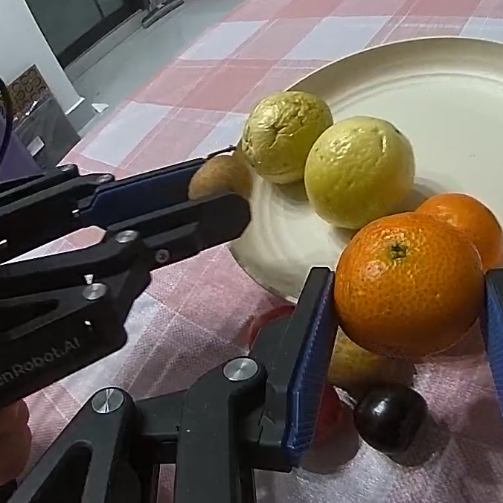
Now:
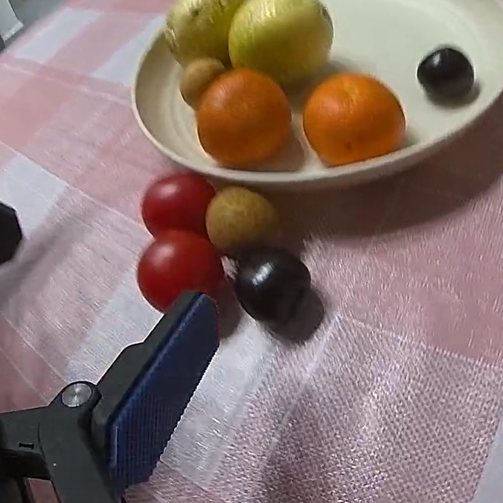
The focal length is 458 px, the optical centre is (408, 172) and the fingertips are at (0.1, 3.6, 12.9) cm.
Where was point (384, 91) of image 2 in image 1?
[480, 209]
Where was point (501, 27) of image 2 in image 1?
out of view
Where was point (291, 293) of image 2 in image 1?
[409, 421]
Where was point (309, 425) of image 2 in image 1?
out of view
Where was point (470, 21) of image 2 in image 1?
out of view
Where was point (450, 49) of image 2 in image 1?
out of view
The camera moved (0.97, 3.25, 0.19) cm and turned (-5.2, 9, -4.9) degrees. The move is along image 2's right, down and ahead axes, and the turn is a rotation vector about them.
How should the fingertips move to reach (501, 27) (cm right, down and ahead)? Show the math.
In image 1: out of view, so can't triangulate
Depth by eye: about 22.3 cm
Right of the camera: about 4.8 cm
Down from the camera: about -7.4 cm
From the fingertips = (right, down, depth) - fingertips = (4.8, -7.4, 22.3) - (0.1, 3.6, 12.9) = (4.7, -11.0, 9.4) cm
Is that point where the fingertips would close? no
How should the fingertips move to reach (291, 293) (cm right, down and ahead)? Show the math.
In image 1: (409, 421)
Lens distortion: too large to triangulate
Depth by eye: about 13.9 cm
Right of the camera: about -3.7 cm
Down from the camera: about 3.8 cm
From the fingertips = (right, down, depth) - fingertips = (-3.7, 3.8, 13.9) - (0.1, 3.6, 12.9) = (-3.8, 0.2, 1.0) cm
Is that point where the fingertips would close? maybe
